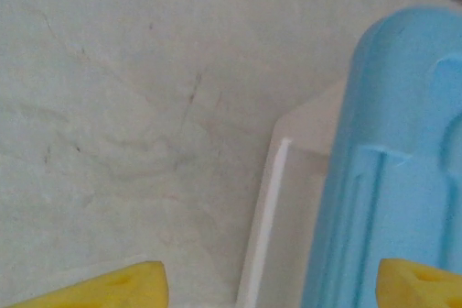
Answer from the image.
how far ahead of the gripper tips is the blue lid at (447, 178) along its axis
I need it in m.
0.065
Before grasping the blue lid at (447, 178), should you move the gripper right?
yes
